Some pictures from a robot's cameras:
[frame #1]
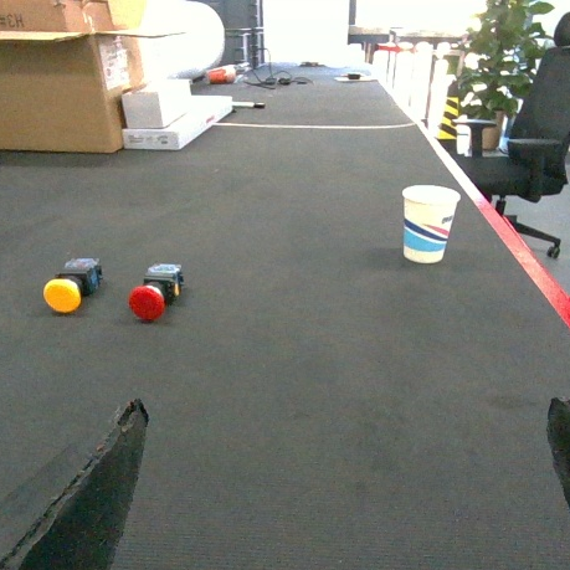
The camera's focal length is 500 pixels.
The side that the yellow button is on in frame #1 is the left.
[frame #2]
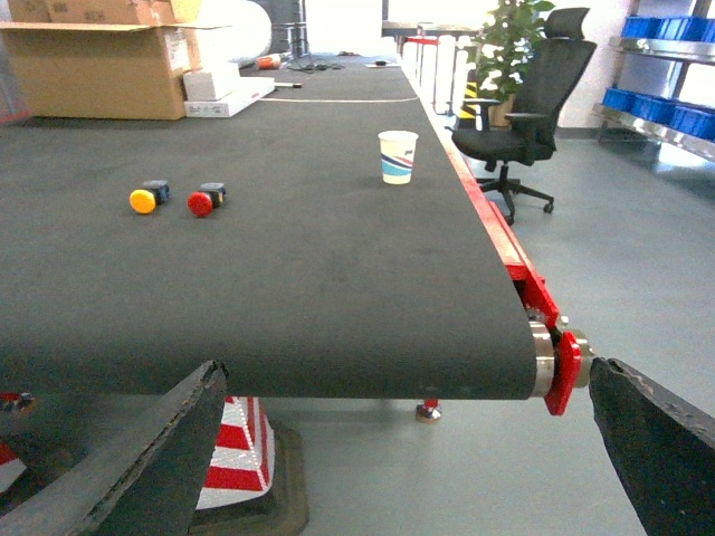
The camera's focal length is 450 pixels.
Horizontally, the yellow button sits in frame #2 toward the left.
